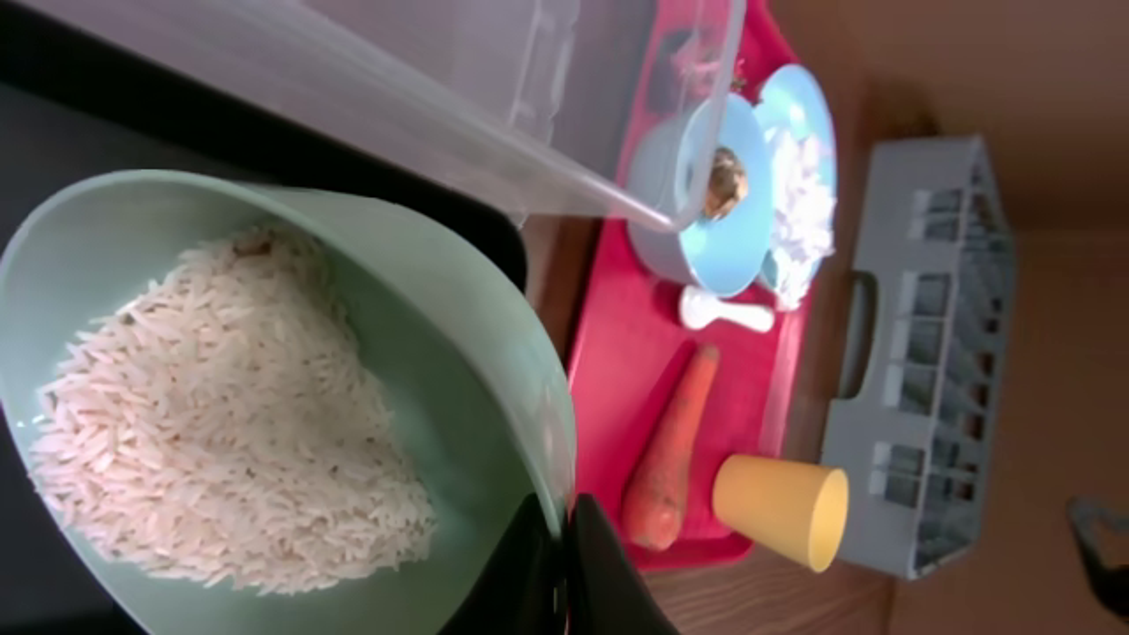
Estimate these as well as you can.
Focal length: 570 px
Input: Which half of the photo, left or right, would you crop off to get rid of the yellow cup?
Output: Right
Input: Pushing the yellow cup leftward: does that bring it nearer the image centre?
Output: Yes
